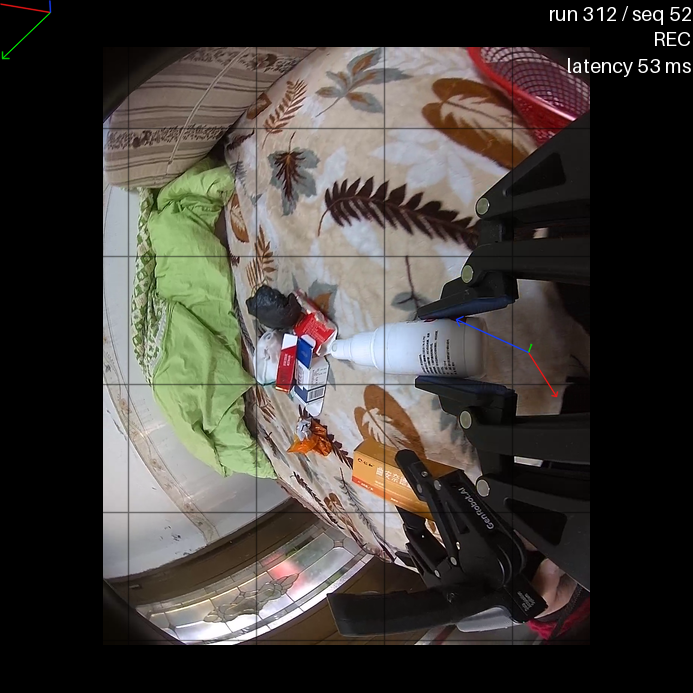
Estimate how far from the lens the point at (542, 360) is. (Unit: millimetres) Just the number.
147
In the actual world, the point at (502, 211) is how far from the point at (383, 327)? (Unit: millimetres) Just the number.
87
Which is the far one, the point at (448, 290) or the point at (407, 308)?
point at (407, 308)
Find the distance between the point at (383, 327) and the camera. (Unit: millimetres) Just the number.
129
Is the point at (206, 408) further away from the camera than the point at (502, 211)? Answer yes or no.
yes
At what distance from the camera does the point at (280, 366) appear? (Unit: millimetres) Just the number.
323
